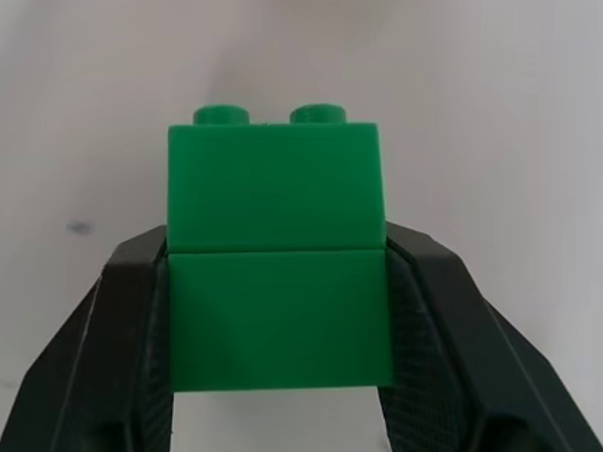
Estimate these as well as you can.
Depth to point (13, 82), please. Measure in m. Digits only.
0.130
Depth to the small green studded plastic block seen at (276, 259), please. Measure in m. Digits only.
0.081
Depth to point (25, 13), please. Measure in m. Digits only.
0.136
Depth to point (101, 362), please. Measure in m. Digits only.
0.062
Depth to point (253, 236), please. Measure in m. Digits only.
0.082
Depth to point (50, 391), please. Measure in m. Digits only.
0.061
